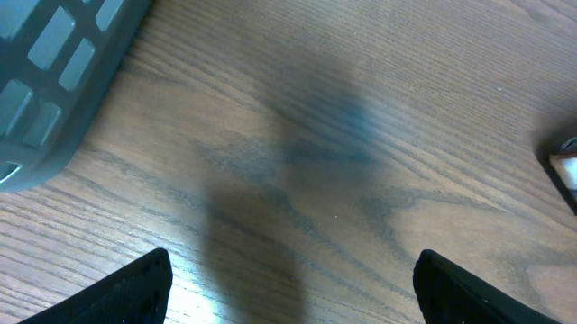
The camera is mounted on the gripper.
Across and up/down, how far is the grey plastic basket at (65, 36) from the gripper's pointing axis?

10.1 centimeters left; 6.6 centimeters up

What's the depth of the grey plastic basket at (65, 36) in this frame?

13.1 centimeters

